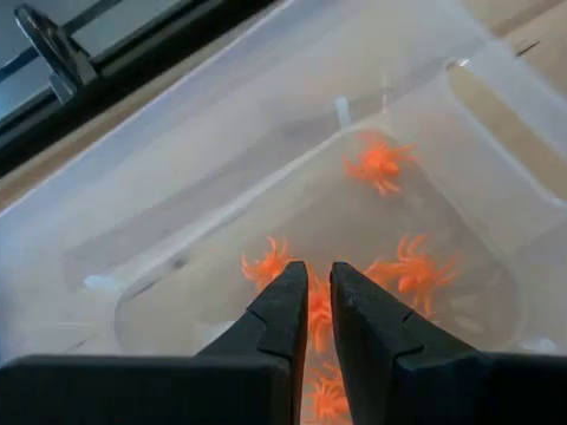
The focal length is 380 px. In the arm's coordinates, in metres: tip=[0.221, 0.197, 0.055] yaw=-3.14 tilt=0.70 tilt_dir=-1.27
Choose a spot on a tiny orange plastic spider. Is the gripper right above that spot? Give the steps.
Tiny orange plastic spider: at (320, 305)
Spot straight below the gripper: (347, 304)
Gap right in the image: about -0.012 m
Gap up in the image: about -0.001 m
Image right, in the arm's axes = (cos(yaw), sin(yaw)) = (cos(-3.14), sin(-3.14)) = (-1.000, -0.002)
Image up, in the arm's axes = (-sin(yaw), cos(yaw)) = (0.002, -1.000)
Move = gap right * image right + gap up * image up = -0.012 * (-1.000, -0.002) + (-0.001) * (0.002, -1.000) = (0.012, 0.001) m
New position = tip + move = (0.221, 0.197) + (0.012, 0.001) = (0.233, 0.198) m
Length of the move = sqrt(0.012^2 + 0.001^2) = 0.012 m
Lined up (within 0.02 m)? 0.012 < 0.02, so yes
